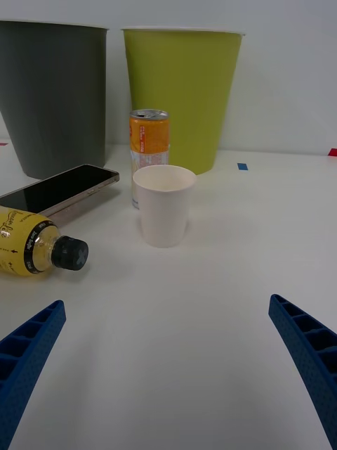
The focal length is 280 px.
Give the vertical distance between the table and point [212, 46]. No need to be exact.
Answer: about 21 centimetres
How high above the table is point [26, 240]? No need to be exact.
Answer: about 6 centimetres
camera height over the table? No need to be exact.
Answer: about 21 centimetres
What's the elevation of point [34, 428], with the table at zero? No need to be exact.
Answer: about 0 centimetres
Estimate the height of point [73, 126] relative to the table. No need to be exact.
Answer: about 9 centimetres
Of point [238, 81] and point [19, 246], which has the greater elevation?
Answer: point [238, 81]
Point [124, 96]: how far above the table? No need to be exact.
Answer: about 11 centimetres
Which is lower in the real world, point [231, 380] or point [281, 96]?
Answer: point [231, 380]
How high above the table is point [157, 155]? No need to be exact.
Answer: about 9 centimetres
